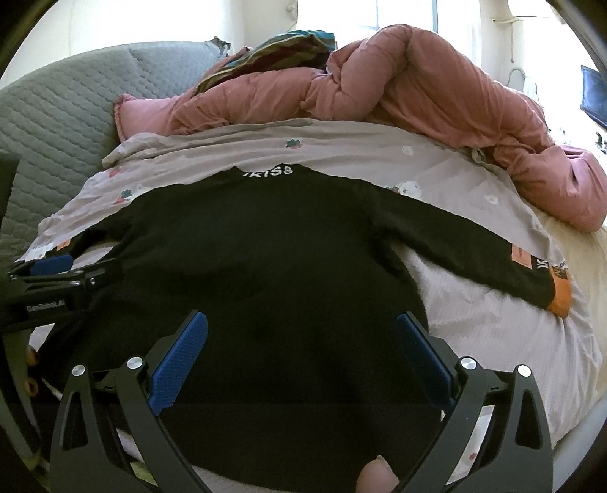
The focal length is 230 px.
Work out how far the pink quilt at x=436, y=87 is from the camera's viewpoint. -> The camera is 403 mm from the pink quilt at x=436, y=87.
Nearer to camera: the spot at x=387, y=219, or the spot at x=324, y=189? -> The spot at x=387, y=219 is the nearer one.
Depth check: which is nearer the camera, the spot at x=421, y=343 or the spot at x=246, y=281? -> Pretty sure it's the spot at x=421, y=343.
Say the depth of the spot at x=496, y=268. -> It's 222 mm away.
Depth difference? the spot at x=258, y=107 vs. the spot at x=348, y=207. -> Depth difference is 254 mm.
